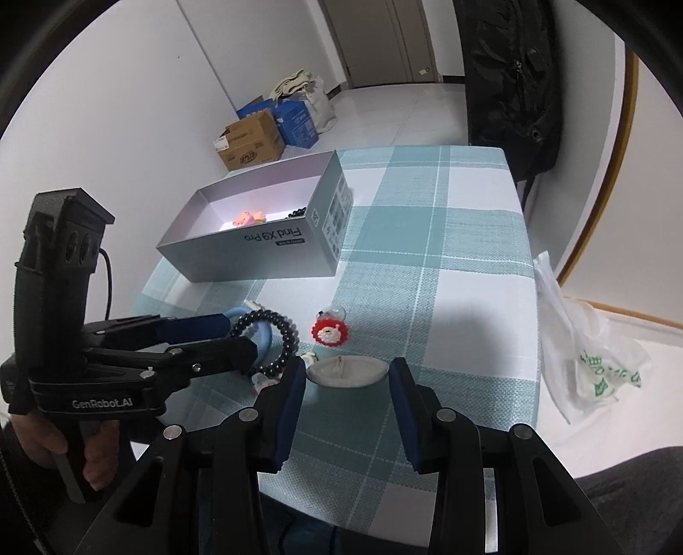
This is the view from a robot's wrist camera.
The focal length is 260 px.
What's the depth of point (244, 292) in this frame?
227 millimeters

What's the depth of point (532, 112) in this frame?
250 millimeters

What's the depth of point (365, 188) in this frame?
264 millimeters

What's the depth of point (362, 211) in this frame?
242 millimeters

